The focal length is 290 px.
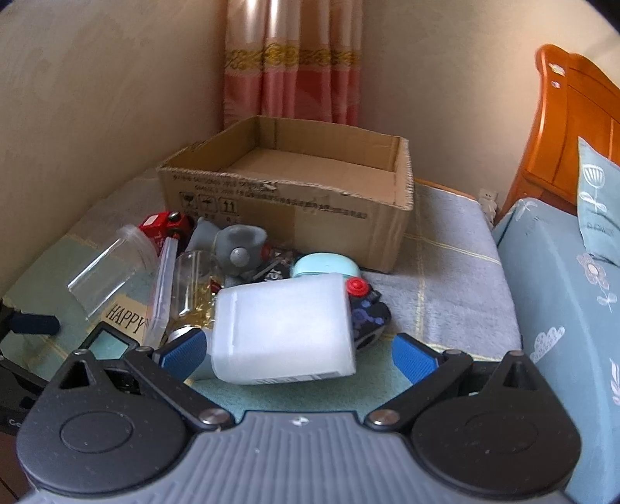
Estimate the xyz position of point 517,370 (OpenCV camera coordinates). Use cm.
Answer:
(7.2, 3.4, 7.0)

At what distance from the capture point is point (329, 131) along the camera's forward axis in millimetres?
425

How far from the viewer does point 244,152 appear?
1.423ft

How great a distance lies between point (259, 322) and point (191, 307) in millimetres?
54

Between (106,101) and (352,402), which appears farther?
(106,101)

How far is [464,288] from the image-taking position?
0.874ft

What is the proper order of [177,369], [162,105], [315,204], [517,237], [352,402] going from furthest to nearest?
[517,237] > [162,105] > [315,204] > [352,402] > [177,369]

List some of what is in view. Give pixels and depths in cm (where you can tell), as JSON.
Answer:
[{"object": "dark patterned toy", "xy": [368, 315], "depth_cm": 20.5}, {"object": "pillow", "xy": [598, 201]}, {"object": "white plastic jar", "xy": [282, 333], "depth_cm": 16.4}]

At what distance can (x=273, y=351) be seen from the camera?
0.16m

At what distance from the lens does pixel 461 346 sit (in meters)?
0.21

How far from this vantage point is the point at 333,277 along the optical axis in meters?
0.17

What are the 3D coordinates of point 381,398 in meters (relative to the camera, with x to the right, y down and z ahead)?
(0.058, 0.094, 0.183)

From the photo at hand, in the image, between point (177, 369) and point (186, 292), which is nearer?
point (177, 369)

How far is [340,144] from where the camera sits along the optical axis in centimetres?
43.4

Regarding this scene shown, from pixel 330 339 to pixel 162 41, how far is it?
21.23 inches

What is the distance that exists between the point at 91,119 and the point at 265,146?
29.7 cm

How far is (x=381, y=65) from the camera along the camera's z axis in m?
0.84

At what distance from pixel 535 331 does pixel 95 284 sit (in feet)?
2.78
